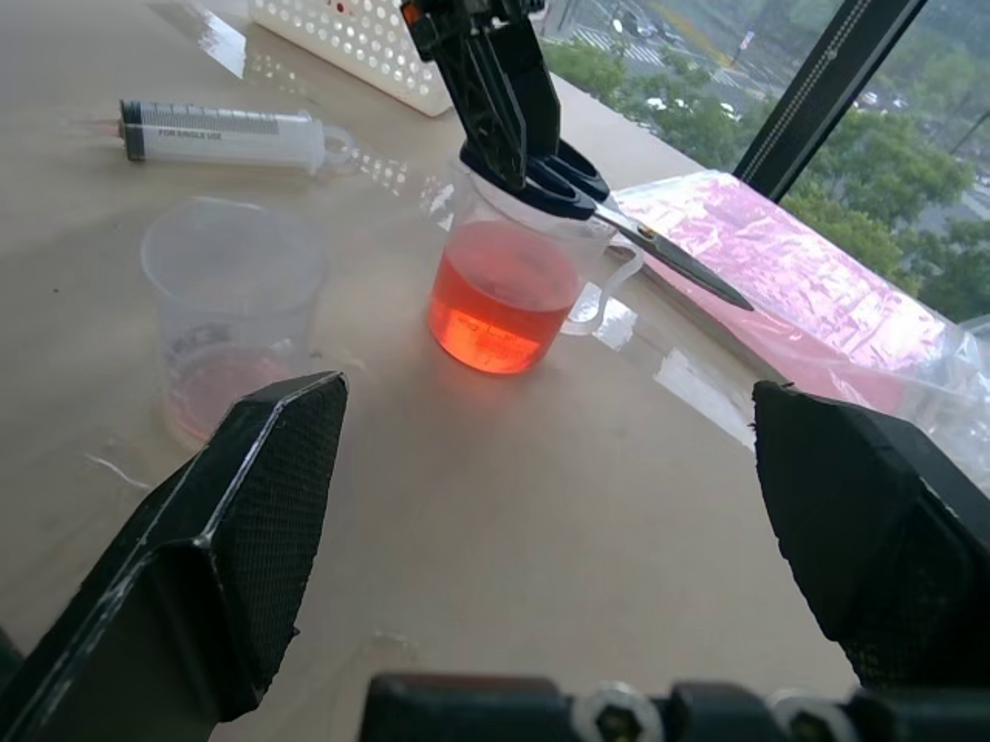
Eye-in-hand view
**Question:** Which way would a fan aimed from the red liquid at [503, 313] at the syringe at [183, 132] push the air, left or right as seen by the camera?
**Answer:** left

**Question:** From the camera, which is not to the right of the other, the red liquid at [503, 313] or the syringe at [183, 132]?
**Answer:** the syringe

